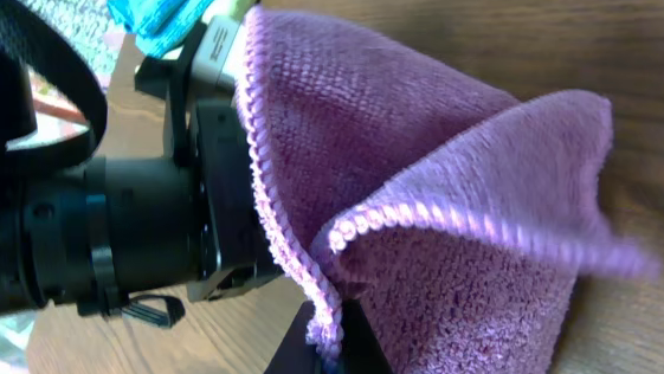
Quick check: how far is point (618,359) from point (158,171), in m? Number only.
0.193
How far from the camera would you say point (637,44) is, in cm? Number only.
16.8
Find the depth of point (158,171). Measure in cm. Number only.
14.5
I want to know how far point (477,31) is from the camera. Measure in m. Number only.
0.221
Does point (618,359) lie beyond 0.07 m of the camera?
Yes.
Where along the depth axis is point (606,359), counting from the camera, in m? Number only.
0.152
